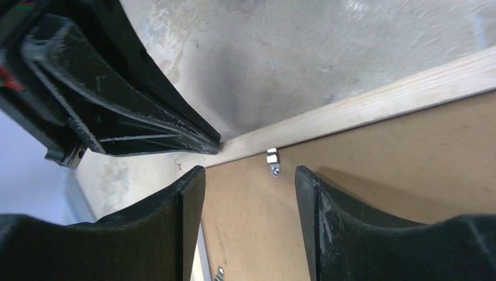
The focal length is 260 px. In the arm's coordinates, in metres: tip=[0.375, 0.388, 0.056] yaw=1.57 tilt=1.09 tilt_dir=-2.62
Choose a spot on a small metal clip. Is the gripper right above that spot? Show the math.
Small metal clip: pixel (272, 154)
Spot straight below the gripper: (282, 166)
Gap right in the picture ≈ -0.005 m
Gap up in the picture ≈ 0.008 m
Picture right, in the arm's axes = (cos(yaw), sin(yaw)) = (cos(1.57), sin(1.57)) = (0.001, 1.000)
Picture up, in the arm's axes = (-sin(yaw), cos(yaw)) = (-1.000, 0.001)
Move = gap right × picture right + gap up × picture up = -0.005 × (0.001, 1.000) + 0.008 × (-1.000, 0.001) = (-0.008, -0.005) m
New position = tip + move = (0.375, 0.388) + (-0.008, -0.005) = (0.367, 0.383) m
Distance to move = √((-0.008)² + (-0.005)²) = 0.009 m
Lined up (within 0.02 m)? 0.009 < 0.02, so yes
